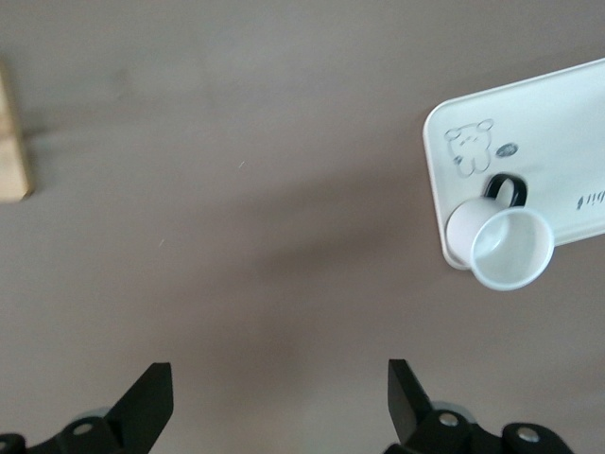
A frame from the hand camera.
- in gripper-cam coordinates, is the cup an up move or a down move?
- Up
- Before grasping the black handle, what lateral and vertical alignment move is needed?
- 248 mm to the right / 88 mm up
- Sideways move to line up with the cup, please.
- 275 mm to the right
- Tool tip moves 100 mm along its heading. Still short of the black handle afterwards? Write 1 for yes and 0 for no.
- 1
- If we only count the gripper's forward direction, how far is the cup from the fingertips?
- 323 mm
